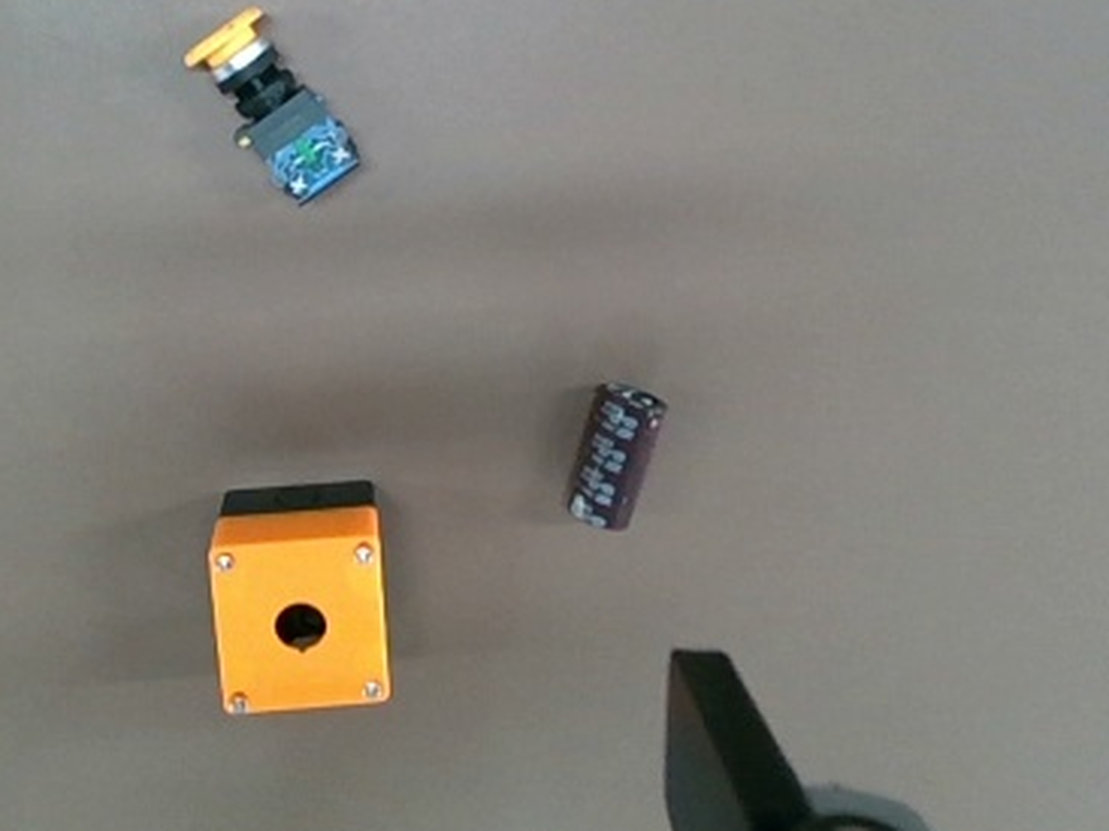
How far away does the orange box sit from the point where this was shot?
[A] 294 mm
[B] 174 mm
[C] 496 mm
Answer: [C]
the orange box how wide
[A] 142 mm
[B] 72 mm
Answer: [B]
